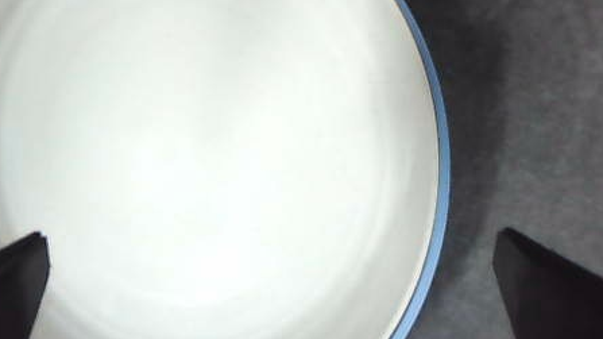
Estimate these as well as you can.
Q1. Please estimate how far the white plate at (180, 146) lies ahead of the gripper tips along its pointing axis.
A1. 11cm

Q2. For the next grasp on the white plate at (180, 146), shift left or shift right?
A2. left

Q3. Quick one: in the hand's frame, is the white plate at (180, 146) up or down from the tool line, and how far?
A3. 3cm down

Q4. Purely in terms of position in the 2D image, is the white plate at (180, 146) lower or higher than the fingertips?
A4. higher

